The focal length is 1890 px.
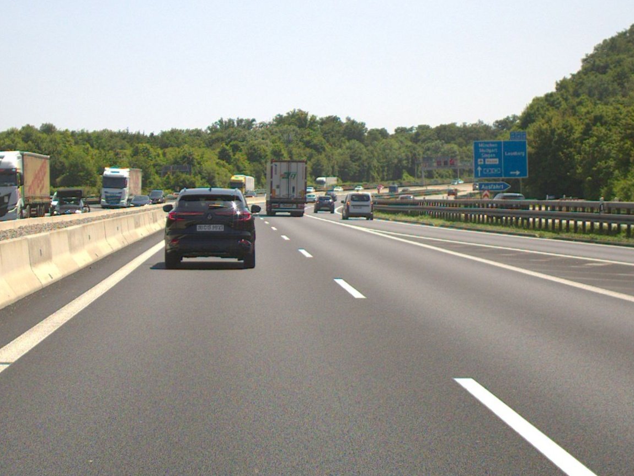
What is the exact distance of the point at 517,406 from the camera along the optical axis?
43.6 ft

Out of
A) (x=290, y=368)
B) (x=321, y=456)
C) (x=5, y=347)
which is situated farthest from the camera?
(x=5, y=347)

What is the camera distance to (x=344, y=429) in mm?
11938

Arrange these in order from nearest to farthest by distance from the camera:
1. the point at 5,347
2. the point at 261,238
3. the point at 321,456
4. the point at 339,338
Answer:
the point at 321,456 < the point at 5,347 < the point at 339,338 < the point at 261,238

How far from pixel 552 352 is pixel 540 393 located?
3596 mm

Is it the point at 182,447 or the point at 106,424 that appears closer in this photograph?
the point at 182,447

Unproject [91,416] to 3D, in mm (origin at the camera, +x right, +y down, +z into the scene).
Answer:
(-1483, 1165, 12424)

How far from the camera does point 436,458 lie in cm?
1081

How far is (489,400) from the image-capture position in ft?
44.9

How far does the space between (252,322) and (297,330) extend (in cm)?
149

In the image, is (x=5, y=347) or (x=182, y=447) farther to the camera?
(x=5, y=347)

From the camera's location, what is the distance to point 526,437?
11722 millimetres

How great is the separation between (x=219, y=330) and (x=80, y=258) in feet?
49.0

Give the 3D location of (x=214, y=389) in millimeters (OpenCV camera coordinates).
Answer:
(-772, 1139, 14340)

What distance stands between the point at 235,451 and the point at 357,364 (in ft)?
17.6

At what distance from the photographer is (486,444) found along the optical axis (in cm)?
1147

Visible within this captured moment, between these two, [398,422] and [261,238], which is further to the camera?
[261,238]

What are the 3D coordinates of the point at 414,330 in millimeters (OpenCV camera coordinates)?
(1042, 982, 20260)

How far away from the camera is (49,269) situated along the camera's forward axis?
29134mm

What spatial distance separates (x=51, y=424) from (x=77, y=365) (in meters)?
3.73

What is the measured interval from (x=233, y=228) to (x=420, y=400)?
22.2 metres

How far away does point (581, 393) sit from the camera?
47.3ft

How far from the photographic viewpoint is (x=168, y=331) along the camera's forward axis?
65.2 feet
